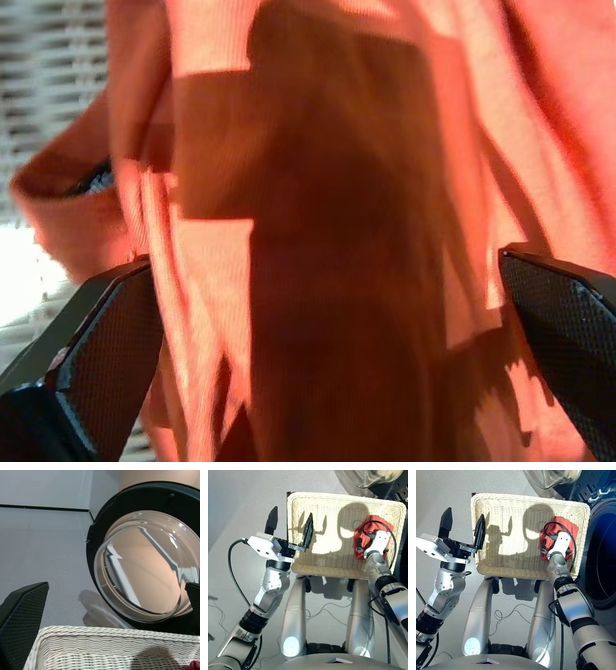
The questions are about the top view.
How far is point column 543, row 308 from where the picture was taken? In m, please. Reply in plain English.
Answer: In this image, the depth of point column 543, row 308 is roughly 0.087 m.
